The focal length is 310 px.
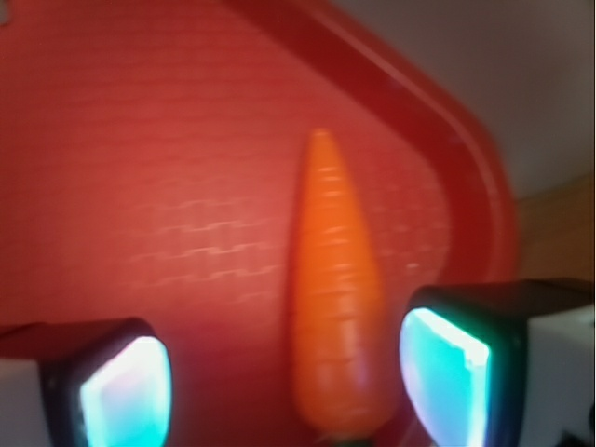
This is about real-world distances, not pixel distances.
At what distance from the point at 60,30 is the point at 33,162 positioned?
0.058 metres

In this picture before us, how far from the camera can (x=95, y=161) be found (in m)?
0.106

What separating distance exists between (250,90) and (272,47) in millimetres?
25

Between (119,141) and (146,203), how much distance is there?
2.6 cm

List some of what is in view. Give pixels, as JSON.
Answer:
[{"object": "carrot", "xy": [333, 299]}]

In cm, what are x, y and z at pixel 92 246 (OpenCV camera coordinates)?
(-6.3, 0.6, 10.0)

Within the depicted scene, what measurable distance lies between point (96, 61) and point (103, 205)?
5.9 cm

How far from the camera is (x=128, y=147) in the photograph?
4.29 inches

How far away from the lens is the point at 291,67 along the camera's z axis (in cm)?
12.9

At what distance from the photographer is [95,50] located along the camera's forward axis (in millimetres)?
113

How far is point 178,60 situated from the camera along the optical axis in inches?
4.70

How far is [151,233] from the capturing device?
104mm

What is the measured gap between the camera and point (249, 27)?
129 millimetres

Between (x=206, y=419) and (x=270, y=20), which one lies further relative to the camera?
(x=270, y=20)

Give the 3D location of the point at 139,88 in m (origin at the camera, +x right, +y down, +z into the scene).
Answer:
(-0.055, -0.054, 0.114)

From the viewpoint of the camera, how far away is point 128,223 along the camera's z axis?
10.3 centimetres
